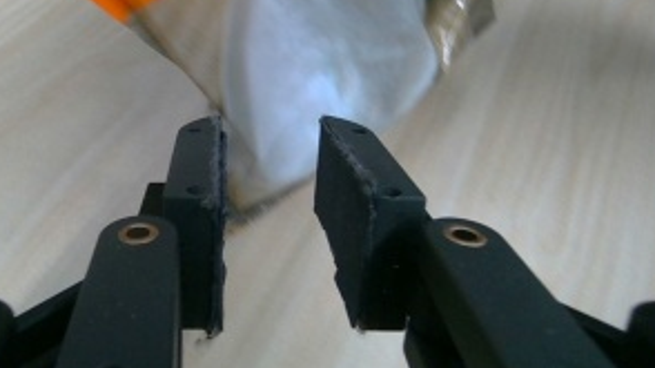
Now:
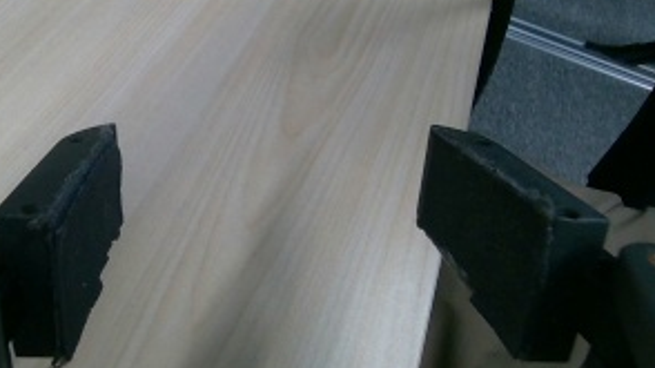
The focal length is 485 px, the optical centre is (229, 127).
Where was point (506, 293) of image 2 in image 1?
on the gripper
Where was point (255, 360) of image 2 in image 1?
out of view
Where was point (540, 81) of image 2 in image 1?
hidden
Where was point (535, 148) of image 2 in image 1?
hidden
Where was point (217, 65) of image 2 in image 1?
hidden
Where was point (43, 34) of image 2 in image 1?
hidden
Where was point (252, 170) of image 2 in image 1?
out of view
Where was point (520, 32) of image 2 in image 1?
hidden
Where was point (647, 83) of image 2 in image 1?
out of view
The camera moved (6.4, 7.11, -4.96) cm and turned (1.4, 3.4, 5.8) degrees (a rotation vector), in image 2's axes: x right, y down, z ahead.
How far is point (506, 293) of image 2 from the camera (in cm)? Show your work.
Same point in image 1: it moves with the camera, so can't triangulate
Estimated depth ≈ 7.6 cm
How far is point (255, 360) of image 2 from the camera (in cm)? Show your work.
Same point in image 1: out of view, so can't triangulate
Estimated depth ≈ 14.9 cm
